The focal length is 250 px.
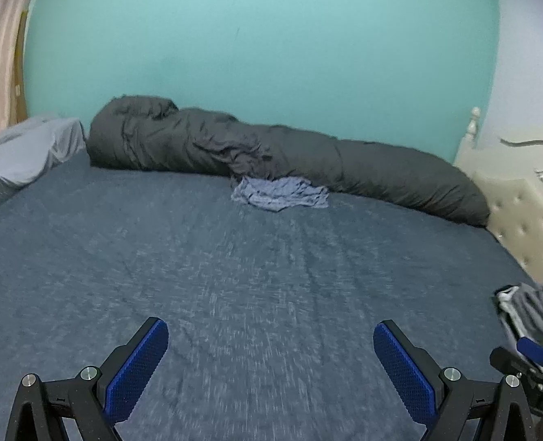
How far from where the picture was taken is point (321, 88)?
1029 mm

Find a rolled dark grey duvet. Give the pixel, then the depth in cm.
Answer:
[269, 151], 82.1 cm

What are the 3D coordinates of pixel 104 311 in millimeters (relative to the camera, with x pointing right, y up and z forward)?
(-281, -144, 339)

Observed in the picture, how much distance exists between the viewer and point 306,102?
1064 millimetres

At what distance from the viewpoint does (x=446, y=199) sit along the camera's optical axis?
86.1 centimetres

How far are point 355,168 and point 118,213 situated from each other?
0.768 m

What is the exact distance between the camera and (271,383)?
0.309 metres

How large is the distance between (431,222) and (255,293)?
783mm

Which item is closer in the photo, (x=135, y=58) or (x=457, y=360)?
(x=457, y=360)

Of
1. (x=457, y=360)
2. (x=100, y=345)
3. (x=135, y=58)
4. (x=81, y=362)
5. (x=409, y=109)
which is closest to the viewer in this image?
(x=81, y=362)

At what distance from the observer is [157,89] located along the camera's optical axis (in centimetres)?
99.7

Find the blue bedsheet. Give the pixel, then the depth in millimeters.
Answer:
(229, 273), 480 millimeters

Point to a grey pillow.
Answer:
[5, 163]

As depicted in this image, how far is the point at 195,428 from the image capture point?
9.05 inches

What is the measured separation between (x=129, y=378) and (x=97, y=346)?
13.05 inches

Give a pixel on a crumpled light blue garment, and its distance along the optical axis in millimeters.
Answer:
(280, 194), 787 millimeters

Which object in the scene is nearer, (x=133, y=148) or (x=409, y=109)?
(x=133, y=148)

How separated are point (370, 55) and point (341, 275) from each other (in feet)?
3.341

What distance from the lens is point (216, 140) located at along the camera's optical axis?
77.4 cm

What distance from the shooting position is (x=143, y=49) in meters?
0.886

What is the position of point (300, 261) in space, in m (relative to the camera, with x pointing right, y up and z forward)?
(0.063, -0.090, 0.552)
